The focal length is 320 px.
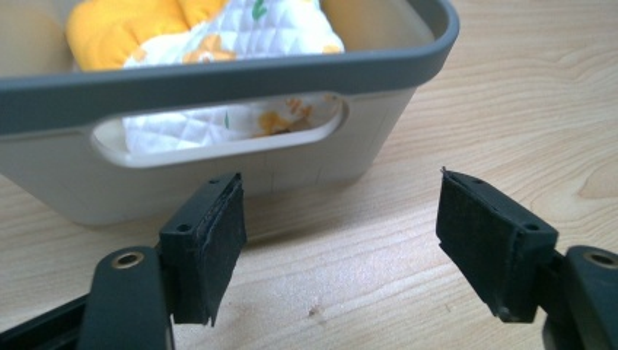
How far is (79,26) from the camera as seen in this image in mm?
186

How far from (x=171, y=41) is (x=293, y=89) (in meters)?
0.108

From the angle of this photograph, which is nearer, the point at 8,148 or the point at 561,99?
the point at 8,148

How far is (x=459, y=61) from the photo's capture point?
270 mm

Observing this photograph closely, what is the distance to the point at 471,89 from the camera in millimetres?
250

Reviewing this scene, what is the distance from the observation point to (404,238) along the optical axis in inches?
6.62

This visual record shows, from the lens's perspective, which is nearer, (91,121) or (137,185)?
(91,121)

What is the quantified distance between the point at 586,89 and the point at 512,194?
0.163 m

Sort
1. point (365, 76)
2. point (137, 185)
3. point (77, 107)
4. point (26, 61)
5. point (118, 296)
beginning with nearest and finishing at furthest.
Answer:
point (118, 296), point (77, 107), point (365, 76), point (137, 185), point (26, 61)

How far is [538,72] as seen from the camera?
27.7 centimetres

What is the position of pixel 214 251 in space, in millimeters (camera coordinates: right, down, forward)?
(-23, 18, 76)

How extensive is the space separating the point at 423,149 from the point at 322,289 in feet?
0.375

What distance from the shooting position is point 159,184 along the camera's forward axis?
0.131m

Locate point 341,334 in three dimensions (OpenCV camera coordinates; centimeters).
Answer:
(1.4, 7.0, 13.8)

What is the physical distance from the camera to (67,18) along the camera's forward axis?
0.212 meters

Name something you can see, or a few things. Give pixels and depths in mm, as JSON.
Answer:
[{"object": "grey basket", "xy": [241, 72], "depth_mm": 91}, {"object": "cloth", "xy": [241, 34], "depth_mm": 151}]

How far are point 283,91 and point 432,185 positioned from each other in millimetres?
127

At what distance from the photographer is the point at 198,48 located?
6.23 inches
